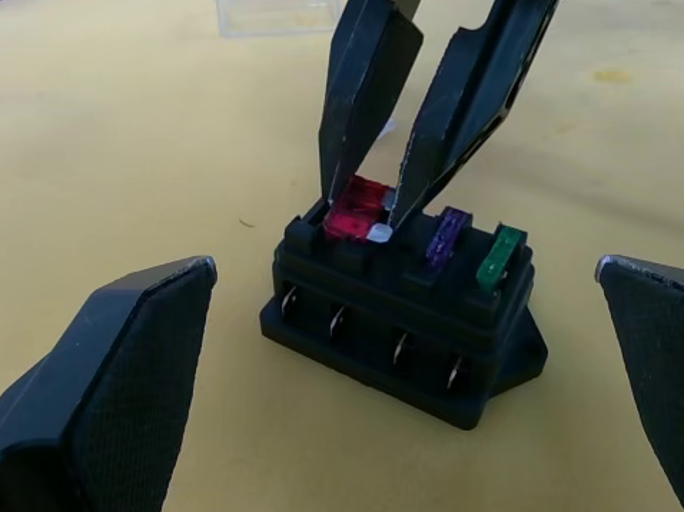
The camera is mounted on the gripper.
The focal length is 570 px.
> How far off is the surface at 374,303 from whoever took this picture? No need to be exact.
14cm
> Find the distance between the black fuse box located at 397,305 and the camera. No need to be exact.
14cm
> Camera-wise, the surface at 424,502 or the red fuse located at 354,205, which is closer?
the surface at 424,502
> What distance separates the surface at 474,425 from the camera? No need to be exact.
14cm
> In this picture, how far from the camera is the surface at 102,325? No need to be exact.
7cm
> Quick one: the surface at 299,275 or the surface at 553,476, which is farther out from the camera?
the surface at 299,275
